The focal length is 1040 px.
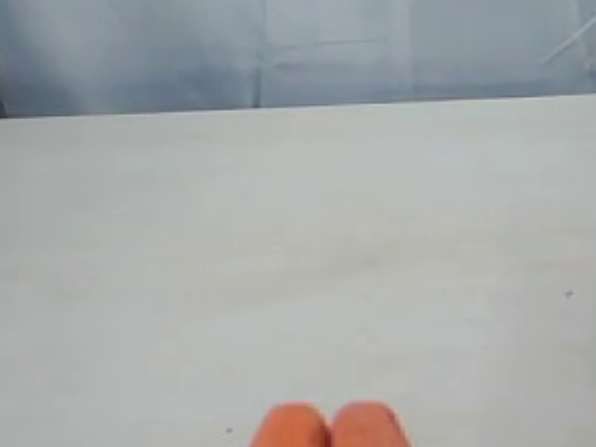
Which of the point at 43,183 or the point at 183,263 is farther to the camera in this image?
the point at 43,183

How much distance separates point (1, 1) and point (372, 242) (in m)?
0.336

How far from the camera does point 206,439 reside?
411 millimetres

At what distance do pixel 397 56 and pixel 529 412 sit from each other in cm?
33.5

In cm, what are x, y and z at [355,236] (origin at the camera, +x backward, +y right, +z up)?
(-53.9, 3.0, -0.7)

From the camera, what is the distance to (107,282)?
518 mm

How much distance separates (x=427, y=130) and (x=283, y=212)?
0.425 feet

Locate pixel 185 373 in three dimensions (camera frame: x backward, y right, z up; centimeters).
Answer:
(-44.8, -4.8, -6.4)

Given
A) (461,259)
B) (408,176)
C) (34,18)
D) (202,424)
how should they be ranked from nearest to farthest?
(202,424) < (461,259) < (408,176) < (34,18)

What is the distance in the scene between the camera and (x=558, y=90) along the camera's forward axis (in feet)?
2.254

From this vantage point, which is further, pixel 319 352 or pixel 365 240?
pixel 365 240

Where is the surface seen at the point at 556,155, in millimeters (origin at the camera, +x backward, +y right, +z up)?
(-604, 151, 40)

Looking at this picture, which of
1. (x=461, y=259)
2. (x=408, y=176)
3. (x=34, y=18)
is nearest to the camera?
(x=461, y=259)

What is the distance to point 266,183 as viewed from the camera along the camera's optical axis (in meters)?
0.598

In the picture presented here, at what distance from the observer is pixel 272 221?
0.558 meters

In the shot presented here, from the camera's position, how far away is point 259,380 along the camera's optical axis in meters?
0.440

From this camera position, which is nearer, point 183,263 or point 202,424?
point 202,424

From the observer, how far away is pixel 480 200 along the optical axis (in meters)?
0.563

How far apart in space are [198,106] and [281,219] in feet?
0.641

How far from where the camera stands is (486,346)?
0.448 meters

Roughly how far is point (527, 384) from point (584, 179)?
0.188 meters

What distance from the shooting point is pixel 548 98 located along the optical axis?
674 mm

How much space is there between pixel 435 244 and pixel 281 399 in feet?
0.457
